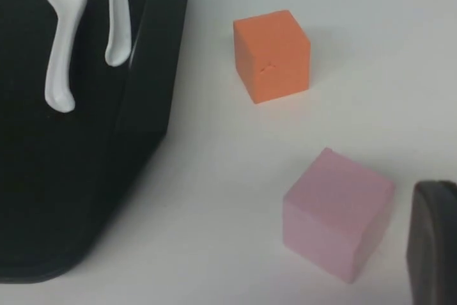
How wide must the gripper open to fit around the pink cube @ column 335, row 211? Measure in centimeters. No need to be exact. 4 cm
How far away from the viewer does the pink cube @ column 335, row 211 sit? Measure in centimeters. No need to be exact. 22 cm
